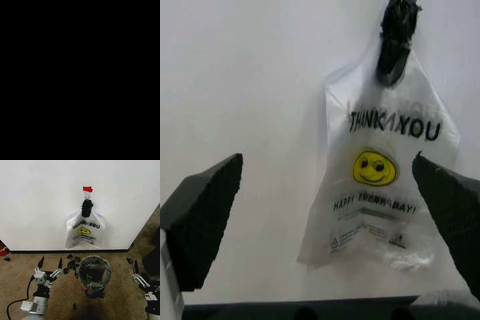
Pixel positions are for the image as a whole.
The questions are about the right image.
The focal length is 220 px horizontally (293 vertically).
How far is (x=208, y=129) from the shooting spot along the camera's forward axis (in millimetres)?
429

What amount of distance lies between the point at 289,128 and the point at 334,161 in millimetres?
126

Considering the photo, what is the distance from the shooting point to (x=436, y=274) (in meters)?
0.659

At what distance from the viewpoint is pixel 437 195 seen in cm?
10.6

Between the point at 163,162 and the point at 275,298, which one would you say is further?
the point at 275,298

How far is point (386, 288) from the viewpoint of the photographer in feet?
2.093

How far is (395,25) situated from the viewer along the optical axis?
1.379 ft

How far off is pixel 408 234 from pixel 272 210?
0.321 m

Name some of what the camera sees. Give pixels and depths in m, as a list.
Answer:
- bag [383, 180]: 0.500 m

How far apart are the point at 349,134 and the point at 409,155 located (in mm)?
158

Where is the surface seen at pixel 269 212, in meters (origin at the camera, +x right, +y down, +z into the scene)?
(-0.119, 0.092, 0.502)

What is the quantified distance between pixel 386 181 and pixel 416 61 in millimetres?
197

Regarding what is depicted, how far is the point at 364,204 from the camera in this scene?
520 millimetres

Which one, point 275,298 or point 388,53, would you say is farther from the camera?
point 275,298

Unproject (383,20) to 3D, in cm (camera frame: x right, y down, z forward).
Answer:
(12.3, -20.4, 42.7)

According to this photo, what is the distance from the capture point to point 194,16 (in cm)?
37.6

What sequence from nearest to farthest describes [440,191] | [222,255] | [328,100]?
[440,191], [328,100], [222,255]

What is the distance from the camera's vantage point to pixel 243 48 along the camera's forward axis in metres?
0.406
